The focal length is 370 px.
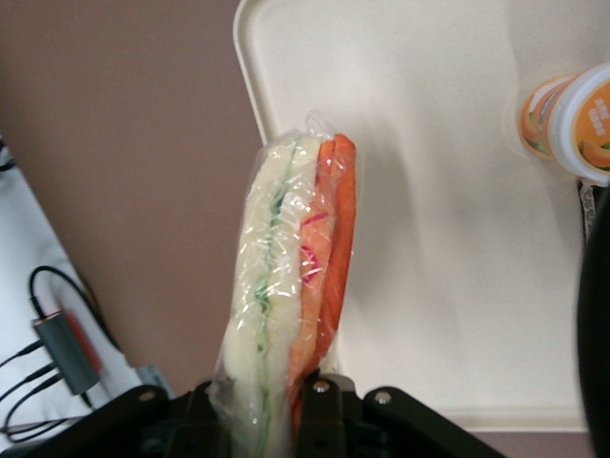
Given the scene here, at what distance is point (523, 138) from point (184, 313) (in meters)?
0.33

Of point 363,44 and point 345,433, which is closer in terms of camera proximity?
point 345,433

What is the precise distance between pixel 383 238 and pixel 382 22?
0.497 ft

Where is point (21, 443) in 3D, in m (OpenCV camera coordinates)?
(-0.395, 0.294, 0.502)

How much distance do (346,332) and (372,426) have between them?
0.23 m

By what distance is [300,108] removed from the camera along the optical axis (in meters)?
0.27

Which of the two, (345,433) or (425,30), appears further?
(425,30)

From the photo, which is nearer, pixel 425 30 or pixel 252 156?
pixel 425 30

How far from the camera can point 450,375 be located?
310mm

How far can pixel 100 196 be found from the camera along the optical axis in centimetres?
35.0

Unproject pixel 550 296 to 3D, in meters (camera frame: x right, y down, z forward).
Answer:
(0.178, 0.049, 0.268)

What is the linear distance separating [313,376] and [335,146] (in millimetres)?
105

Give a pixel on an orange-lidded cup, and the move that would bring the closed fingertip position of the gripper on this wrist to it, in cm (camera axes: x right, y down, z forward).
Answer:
(572,119), offset (12.6, -10.2, 0.6)

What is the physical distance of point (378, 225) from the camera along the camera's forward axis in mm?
285

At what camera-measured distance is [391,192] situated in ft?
0.90

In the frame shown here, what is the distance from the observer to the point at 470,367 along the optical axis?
0.30m

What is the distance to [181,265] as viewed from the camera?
0.35 metres

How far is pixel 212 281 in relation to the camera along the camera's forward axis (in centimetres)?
34.7
